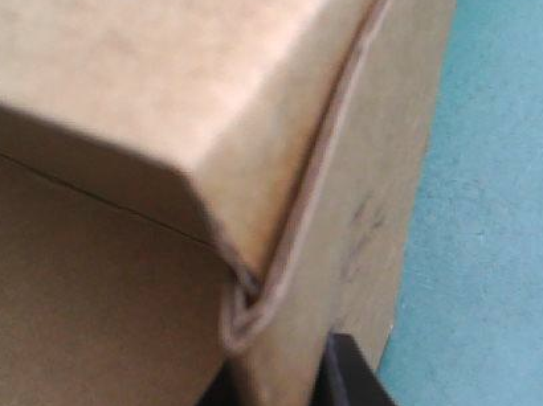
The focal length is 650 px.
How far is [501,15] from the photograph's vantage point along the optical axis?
1.030 ft

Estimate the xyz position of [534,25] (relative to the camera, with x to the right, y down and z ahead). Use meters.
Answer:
(0.124, -0.083, 0.308)

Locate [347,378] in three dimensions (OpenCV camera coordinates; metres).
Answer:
(0.012, 0.027, 0.099)

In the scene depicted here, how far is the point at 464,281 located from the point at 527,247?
2.9 cm

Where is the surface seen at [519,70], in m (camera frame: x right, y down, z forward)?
(0.114, -0.061, 0.299)

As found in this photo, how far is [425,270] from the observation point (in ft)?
0.87

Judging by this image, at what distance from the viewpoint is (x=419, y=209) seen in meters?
0.28

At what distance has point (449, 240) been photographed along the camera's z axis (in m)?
0.27

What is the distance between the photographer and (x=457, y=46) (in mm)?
309

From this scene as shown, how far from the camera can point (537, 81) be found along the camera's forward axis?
295 mm

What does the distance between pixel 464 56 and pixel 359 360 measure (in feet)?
0.76

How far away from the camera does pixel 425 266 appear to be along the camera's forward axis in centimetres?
26.5

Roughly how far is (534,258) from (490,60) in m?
0.10

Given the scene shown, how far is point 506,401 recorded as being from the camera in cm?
23.9

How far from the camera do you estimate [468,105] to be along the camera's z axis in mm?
295

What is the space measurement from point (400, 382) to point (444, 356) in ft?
0.07

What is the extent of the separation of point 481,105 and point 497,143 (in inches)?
0.82
